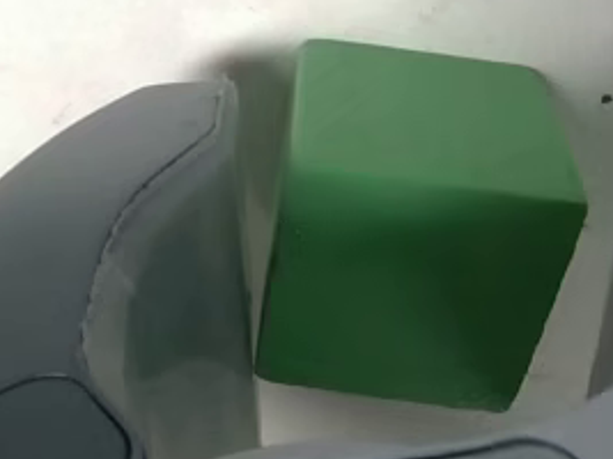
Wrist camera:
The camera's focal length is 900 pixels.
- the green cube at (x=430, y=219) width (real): 38 millimetres
